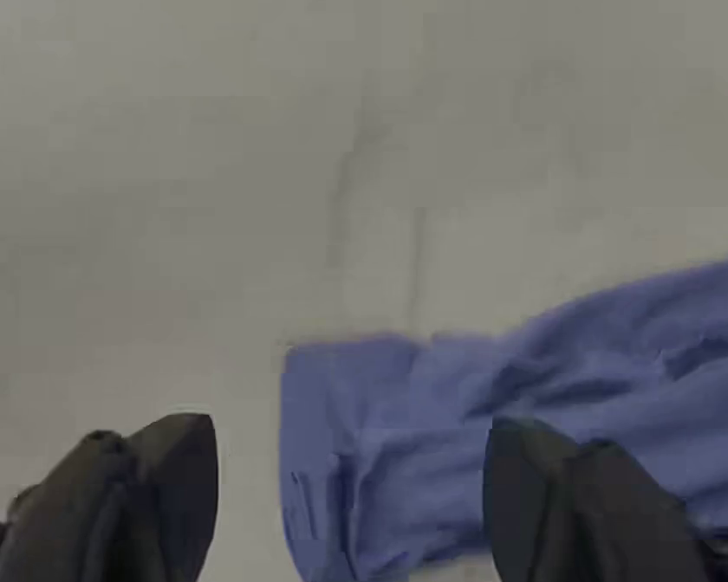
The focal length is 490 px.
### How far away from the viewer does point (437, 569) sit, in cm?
24.0 cm.

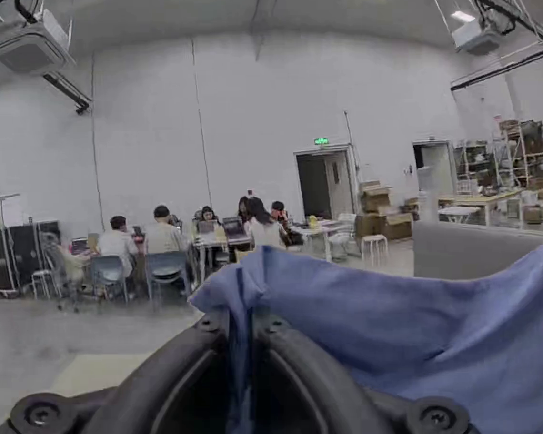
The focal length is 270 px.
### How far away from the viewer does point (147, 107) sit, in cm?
549.8 cm.

